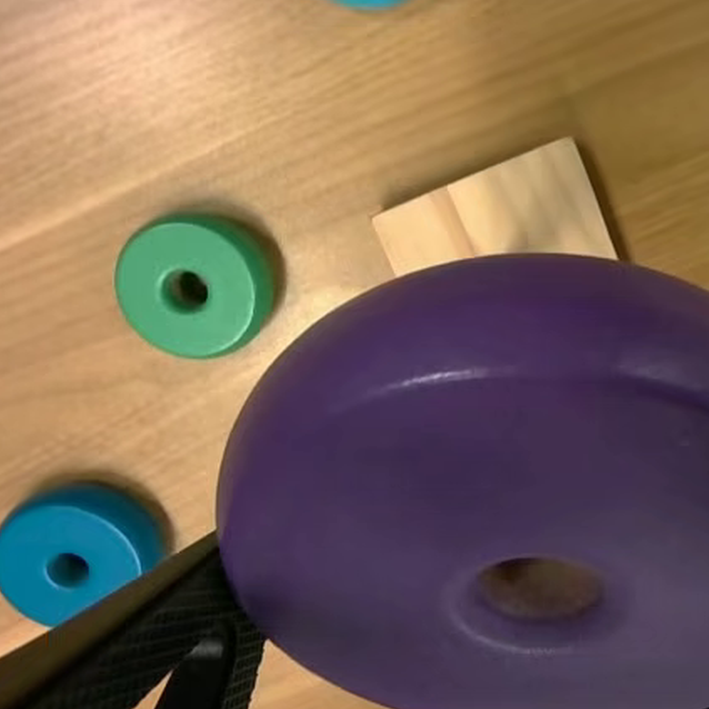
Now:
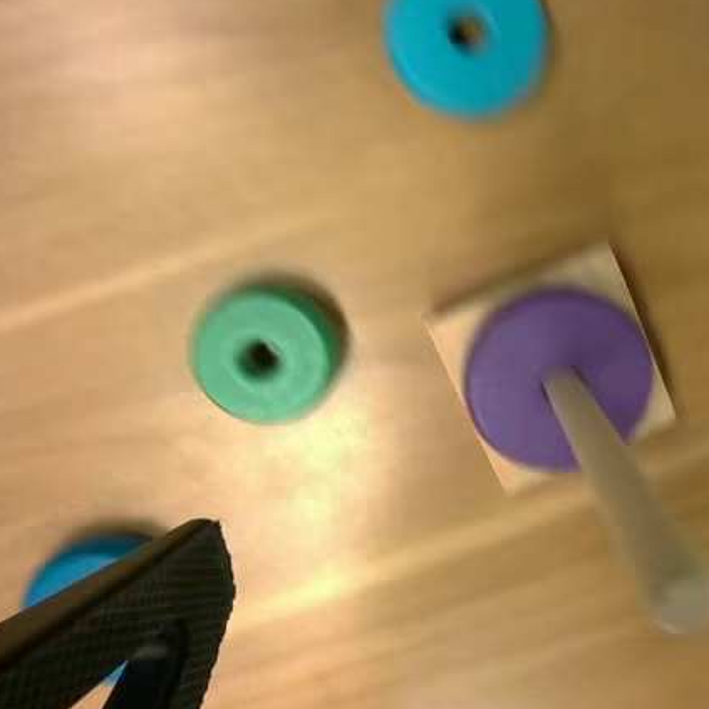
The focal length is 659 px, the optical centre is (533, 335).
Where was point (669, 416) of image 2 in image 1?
hidden
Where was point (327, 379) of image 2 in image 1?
[268, 305]
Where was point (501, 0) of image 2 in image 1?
out of view
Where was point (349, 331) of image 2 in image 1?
[282, 252]
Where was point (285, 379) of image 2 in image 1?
[218, 309]
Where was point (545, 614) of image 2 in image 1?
hidden
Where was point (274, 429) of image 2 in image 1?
[220, 366]
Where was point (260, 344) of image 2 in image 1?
[188, 275]
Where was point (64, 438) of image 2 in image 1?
[10, 390]
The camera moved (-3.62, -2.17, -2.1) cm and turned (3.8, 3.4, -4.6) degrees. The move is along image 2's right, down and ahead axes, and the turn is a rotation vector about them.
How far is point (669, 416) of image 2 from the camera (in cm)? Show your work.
Same point in image 1: hidden, so can't triangulate
Depth by eye ≈ 29.5 cm
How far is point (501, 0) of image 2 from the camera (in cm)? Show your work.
Same point in image 1: out of view, so can't triangulate
Depth by eye ≈ 24.7 cm
